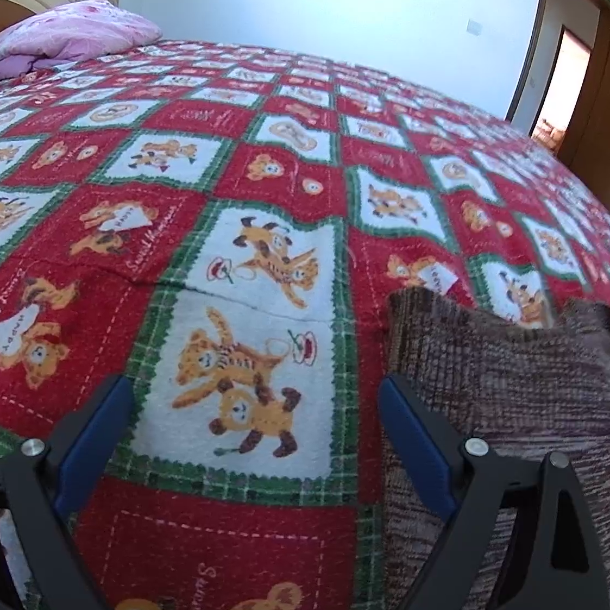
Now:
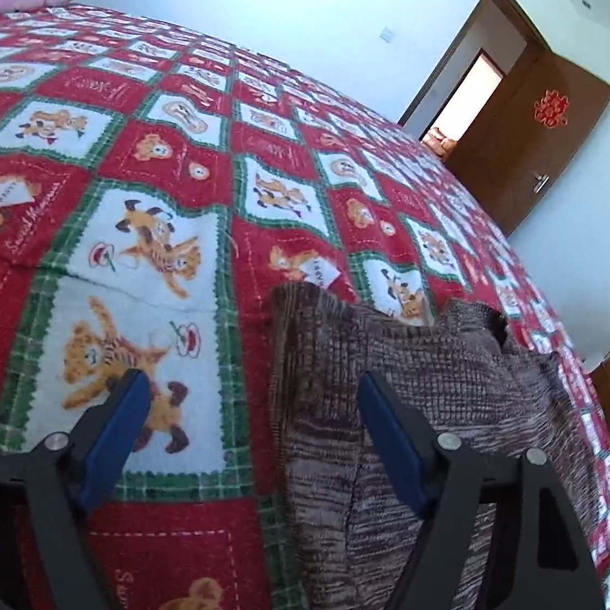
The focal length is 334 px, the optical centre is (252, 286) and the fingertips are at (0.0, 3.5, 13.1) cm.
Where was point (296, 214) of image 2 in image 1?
[413, 221]
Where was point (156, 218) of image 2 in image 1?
[272, 233]
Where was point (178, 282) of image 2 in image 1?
[296, 292]
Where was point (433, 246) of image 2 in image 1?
[551, 244]
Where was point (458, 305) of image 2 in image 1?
[578, 305]
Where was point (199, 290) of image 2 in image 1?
[317, 300]
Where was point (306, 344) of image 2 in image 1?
[411, 353]
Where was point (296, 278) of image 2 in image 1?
[412, 285]
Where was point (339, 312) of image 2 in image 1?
[454, 317]
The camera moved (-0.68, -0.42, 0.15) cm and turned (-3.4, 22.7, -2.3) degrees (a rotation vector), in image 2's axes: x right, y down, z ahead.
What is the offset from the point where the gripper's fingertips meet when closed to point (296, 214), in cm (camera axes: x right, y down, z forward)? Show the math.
Match in image 1: (413, 221)
Lens distortion: too large to triangulate
Depth by eye ≈ 22.1 cm
Right of the camera ≈ 3.0 cm
Down from the camera ≈ -4.9 cm
From the fingertips = (right, down, depth) - fingertips = (3.0, -4.9, 22.1) - (0.0, 3.5, 13.1) = (3.0, -8.4, 9.0) cm
Would the fingertips close on that exact spot? no
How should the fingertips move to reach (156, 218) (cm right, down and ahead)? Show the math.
Match in image 1: (272, 233)
Lens distortion: too large to triangulate
Depth by eye ≈ 15.5 cm
Right of the camera ≈ -4.6 cm
Down from the camera ≈ -3.3 cm
From the fingertips = (right, down, depth) - fingertips = (-4.6, -3.3, 15.5) - (0.0, 3.5, 13.1) = (-4.6, -6.8, 2.4) cm
Would the fingertips close on that exact spot? no
